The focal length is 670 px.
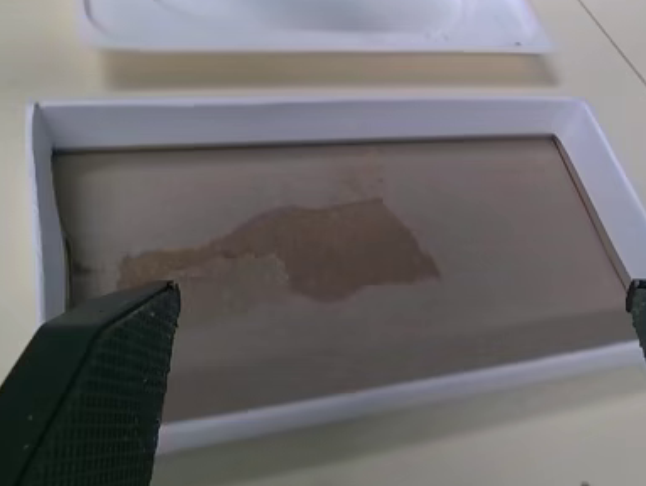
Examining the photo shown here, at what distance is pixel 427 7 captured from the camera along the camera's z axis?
282 millimetres

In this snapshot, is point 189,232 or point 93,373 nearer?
point 93,373

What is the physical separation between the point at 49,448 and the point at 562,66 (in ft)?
0.894

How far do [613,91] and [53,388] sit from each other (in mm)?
274

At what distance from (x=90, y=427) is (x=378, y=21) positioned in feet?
0.762

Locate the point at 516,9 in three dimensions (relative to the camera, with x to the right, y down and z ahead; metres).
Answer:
(0.086, -0.104, 0.294)

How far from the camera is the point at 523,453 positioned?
179 millimetres

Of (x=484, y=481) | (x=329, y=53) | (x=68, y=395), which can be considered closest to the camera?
(x=68, y=395)

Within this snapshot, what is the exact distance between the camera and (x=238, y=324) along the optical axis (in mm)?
180

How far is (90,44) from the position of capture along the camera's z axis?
0.706ft

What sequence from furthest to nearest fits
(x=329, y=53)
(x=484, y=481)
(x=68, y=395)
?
(x=329, y=53)
(x=484, y=481)
(x=68, y=395)

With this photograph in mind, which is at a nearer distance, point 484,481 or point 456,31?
point 484,481

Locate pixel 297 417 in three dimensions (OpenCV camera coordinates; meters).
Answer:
(-0.006, 0.043, 0.165)

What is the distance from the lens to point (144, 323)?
8.7cm

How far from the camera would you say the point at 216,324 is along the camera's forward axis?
17.9 centimetres

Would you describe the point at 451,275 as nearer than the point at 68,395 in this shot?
No

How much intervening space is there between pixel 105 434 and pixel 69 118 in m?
0.140

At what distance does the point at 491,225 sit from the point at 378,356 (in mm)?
68

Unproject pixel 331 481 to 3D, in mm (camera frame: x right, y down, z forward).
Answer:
(2, 59, 163)

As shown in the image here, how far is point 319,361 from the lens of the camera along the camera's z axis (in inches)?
7.07

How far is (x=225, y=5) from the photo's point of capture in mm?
252

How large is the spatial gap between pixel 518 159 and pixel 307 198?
0.085 metres

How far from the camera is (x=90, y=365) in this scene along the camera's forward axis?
0.233 feet
